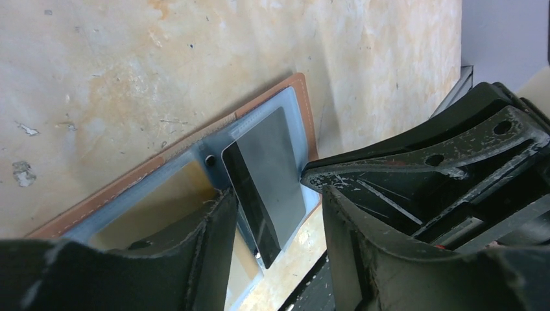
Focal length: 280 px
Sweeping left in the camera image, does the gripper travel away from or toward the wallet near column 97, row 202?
toward
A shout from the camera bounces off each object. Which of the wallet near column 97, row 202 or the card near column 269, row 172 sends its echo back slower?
the card
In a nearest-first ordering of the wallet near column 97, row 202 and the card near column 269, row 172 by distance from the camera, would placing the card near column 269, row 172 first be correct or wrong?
wrong
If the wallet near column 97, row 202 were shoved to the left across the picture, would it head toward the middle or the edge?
the edge
